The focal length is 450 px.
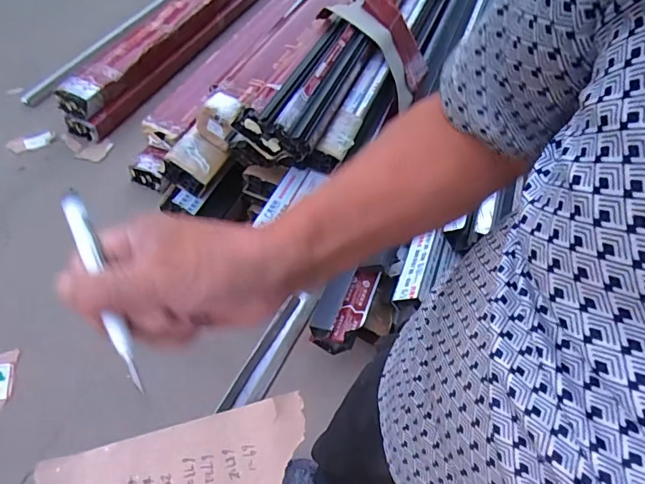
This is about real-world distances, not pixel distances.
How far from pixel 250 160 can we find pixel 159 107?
0.70m

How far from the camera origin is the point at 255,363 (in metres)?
0.46

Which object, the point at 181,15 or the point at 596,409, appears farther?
the point at 181,15

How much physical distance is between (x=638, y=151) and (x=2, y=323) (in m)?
1.49

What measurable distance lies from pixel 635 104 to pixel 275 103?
0.98 m

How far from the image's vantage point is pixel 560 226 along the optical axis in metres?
0.21

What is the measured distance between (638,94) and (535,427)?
0.16m

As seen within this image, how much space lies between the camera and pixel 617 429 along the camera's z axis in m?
0.21

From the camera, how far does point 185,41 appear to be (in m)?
1.87

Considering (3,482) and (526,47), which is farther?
(3,482)

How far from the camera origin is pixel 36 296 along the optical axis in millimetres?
1272

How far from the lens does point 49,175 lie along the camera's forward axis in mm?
1454

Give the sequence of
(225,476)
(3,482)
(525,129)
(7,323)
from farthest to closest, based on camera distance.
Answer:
(7,323)
(3,482)
(225,476)
(525,129)

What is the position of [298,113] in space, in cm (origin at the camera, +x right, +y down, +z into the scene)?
(-6.1, -31.6, 109.8)

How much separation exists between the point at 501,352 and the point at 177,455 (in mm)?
298

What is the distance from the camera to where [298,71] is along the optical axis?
3.946 feet

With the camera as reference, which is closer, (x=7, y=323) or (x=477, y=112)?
(x=477, y=112)

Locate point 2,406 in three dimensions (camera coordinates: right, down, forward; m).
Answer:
(-0.781, 0.400, 1.067)

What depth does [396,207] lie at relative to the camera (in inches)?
12.61

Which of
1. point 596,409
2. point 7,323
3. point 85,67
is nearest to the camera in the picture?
point 596,409

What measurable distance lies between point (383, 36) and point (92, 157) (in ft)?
3.53

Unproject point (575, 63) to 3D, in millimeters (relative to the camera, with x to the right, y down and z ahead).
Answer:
(136, -96, 245)

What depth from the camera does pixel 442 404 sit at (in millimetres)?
312
